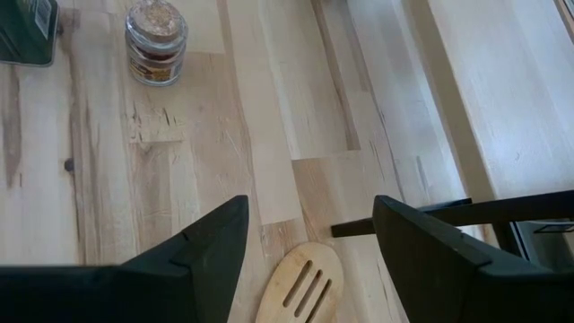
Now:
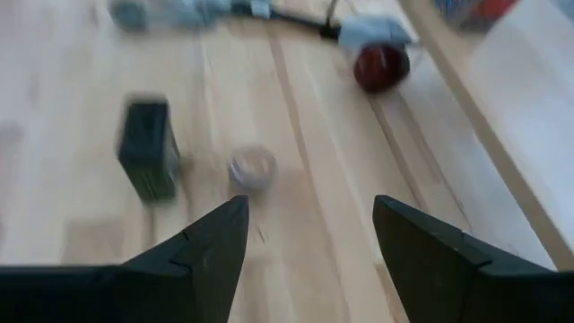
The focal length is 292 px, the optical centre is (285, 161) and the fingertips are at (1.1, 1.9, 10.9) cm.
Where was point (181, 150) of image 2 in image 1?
[61, 2]
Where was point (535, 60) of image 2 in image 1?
out of view
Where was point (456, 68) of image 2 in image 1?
out of view
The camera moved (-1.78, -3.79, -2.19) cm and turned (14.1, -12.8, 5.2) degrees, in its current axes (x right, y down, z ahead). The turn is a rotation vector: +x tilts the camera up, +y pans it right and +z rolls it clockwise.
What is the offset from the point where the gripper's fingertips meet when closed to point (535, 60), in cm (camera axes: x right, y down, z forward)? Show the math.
Same point in image 1: out of view, so can't triangulate
Depth by eye ≈ 24.5 cm
Right of the camera ≈ 21.3 cm
Down from the camera ≈ -8.6 cm
From the fingertips = (right, down, depth) - fingertips = (21.3, -8.6, 24.5) - (1.1, 1.9, 10.9) = (20.2, -10.5, 13.6) cm
Between the fingers? no
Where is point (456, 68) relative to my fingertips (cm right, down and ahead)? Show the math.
Same point in image 1: out of view, so can't triangulate
Depth by eye ≈ 21.4 cm
Right of the camera = (x - centre x) · depth / focal length = (456 - 285) · 21.4 / 292 = 12.5 cm
Down from the camera = (y - centre y) · depth / focal length = (68 - 161) · 21.4 / 292 = -6.8 cm
From the fingertips = (right, down, depth) - fingertips = (12.5, -6.8, 21.4) - (1.1, 1.9, 10.9) = (11.4, -8.7, 10.5) cm
Between the fingers? no
